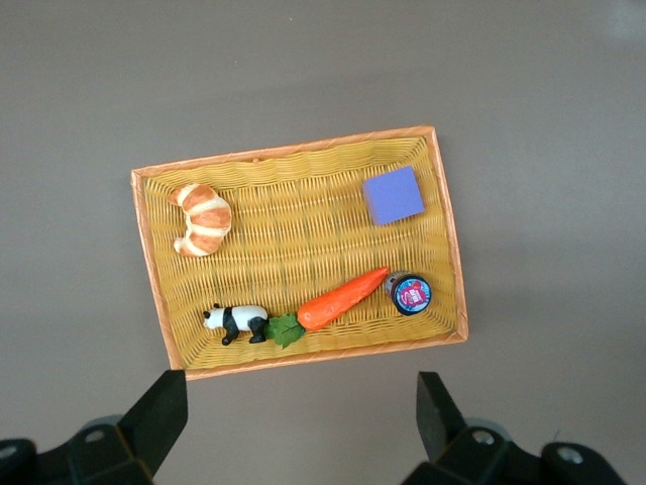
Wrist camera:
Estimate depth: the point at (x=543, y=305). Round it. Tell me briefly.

That's 57 centimetres.

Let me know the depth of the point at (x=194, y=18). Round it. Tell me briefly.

It's about 55 centimetres away.

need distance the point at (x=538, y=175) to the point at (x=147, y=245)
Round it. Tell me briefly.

About 55 centimetres apart.

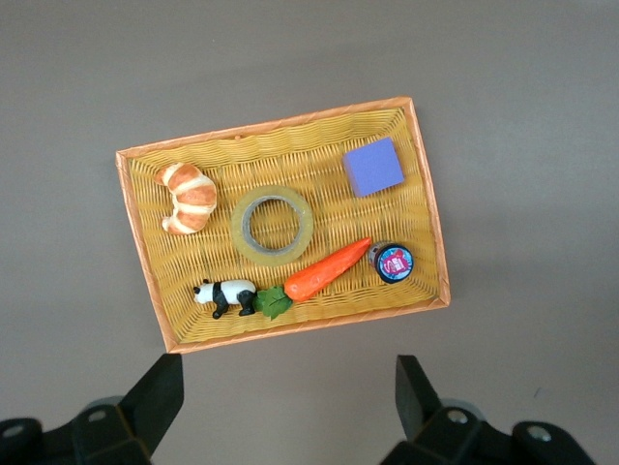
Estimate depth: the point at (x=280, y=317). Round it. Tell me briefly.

That's 53 centimetres.

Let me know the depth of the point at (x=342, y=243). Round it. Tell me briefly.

It's about 56 centimetres away.

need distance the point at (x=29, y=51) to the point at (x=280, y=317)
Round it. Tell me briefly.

About 52 centimetres apart.

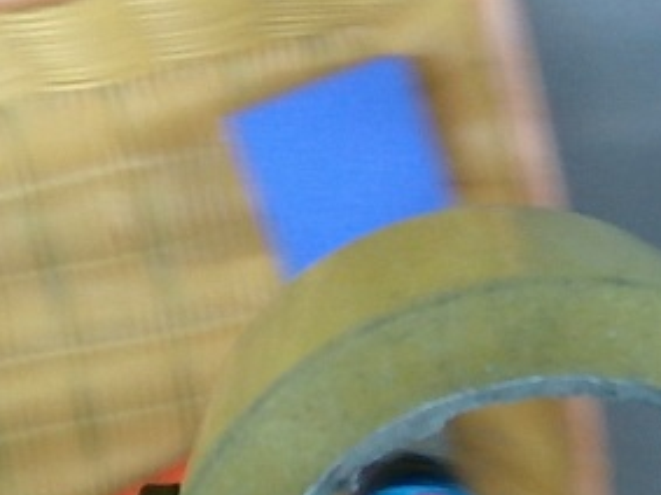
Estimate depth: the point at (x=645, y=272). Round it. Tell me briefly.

That's 12 centimetres.

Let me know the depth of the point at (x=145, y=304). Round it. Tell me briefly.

It's about 37 centimetres away.

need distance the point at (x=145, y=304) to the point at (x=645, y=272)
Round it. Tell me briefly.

About 27 centimetres apart.

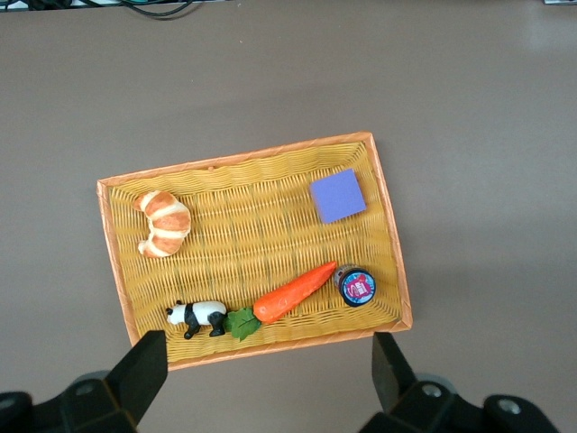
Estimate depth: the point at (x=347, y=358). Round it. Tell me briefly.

That's 55 centimetres.

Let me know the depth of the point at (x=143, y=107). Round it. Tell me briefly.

It's about 55 centimetres away.

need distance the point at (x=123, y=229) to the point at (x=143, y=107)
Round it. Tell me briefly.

About 20 centimetres apart.

